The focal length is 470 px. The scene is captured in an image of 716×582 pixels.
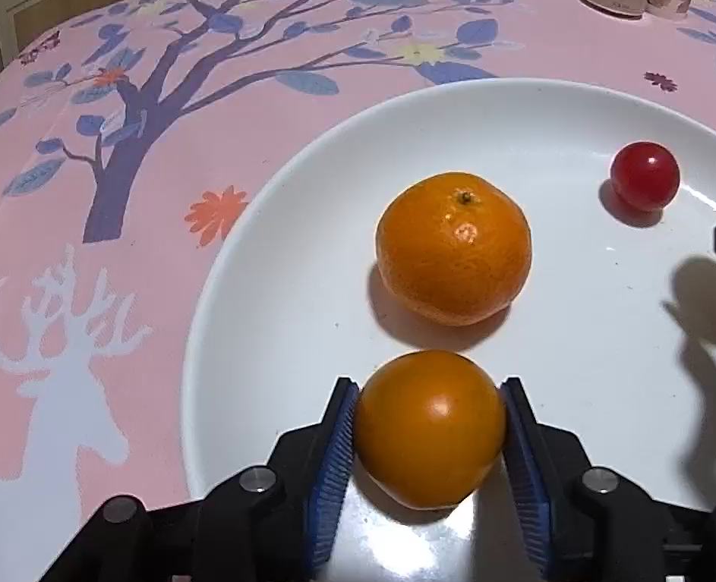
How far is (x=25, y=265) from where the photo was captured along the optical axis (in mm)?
188

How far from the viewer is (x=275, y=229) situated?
14.7 cm

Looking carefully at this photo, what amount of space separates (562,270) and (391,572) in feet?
0.39

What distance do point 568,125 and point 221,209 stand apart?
0.16 metres

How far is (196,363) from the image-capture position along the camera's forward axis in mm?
116

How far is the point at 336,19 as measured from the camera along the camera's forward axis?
313 mm

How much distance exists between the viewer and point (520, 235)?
0.13m

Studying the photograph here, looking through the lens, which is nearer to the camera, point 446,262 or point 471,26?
point 446,262

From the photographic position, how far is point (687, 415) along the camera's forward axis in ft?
0.40

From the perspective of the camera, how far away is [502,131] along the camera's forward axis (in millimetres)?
185

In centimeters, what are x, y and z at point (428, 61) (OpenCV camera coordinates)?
(4.1, -14.5, 26.7)

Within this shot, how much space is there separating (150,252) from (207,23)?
0.25 meters

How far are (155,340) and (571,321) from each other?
0.493 ft

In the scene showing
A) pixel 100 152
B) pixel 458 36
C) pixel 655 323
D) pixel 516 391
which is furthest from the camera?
pixel 458 36

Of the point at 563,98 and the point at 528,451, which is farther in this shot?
the point at 563,98

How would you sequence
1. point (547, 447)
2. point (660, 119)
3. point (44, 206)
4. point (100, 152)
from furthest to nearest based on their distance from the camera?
point (100, 152), point (44, 206), point (660, 119), point (547, 447)

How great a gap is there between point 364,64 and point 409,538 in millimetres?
258

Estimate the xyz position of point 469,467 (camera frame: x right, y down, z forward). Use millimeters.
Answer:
(24, 39, 96)

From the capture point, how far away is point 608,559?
54 millimetres

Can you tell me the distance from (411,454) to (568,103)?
0.555ft

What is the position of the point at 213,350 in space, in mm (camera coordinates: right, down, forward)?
(-39, 16, 122)

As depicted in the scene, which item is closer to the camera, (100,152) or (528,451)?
(528,451)

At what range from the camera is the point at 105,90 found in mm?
278
